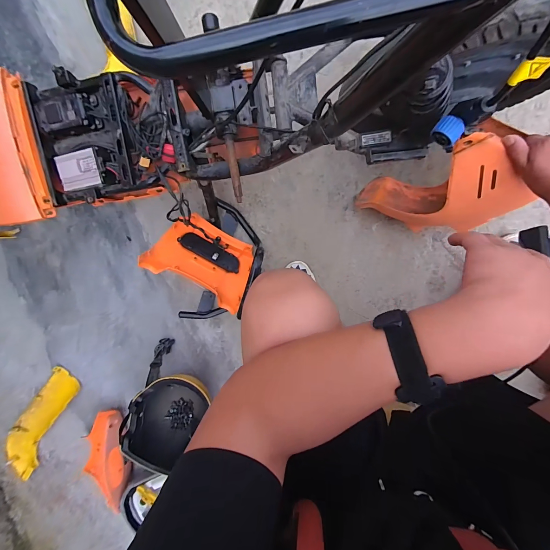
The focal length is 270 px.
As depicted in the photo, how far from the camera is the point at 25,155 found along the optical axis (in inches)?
20.56

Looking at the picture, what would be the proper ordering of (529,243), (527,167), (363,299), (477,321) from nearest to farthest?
(477,321) → (529,243) → (527,167) → (363,299)

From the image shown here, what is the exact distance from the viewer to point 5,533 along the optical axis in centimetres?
89.4

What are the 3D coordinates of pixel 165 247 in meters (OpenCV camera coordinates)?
(-0.260, -0.067, 0.650)

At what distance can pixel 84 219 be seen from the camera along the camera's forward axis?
786mm

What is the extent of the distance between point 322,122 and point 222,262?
0.455m

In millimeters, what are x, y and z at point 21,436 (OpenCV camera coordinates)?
(-806, 514, 869)

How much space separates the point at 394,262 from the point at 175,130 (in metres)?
0.596

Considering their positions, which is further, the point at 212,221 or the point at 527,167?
the point at 212,221

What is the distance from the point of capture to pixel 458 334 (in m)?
0.200

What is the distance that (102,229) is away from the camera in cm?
78.7

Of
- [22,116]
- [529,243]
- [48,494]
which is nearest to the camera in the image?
[529,243]

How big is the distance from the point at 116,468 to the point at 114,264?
58.7cm

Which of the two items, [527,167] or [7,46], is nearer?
[527,167]

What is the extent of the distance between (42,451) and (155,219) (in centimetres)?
86.0

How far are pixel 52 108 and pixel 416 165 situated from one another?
0.825 metres

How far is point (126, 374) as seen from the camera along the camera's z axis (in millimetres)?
840

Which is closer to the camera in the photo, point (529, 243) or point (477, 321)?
point (477, 321)

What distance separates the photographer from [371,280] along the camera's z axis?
2.417ft

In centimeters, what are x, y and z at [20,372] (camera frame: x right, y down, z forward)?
(-80.6, 30.7, 86.5)

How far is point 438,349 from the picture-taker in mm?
202

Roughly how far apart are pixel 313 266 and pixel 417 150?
35.9cm

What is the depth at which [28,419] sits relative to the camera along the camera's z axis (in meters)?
0.878
